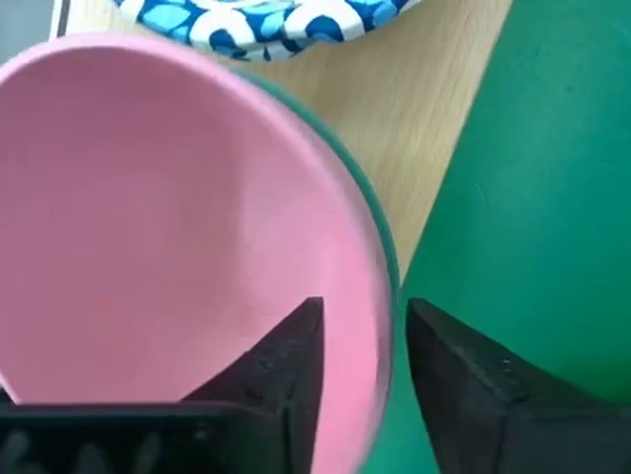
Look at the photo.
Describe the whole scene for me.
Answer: A big pink bowl fills the left side, with a teal rim showing just behind its edge, and two dark gripper fingers are at the bottom on either side of the rim. Behind it is a light wooden surface with a blue and white patterned item at the top. A plain green area covers the right side.
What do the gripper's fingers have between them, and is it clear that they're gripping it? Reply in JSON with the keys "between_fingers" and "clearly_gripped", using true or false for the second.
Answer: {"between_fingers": "rim of the pink bowl", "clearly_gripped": false}
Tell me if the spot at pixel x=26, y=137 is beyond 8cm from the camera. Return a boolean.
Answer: True
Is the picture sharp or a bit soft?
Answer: It is a bit soft, with some blur on the nearby edges.
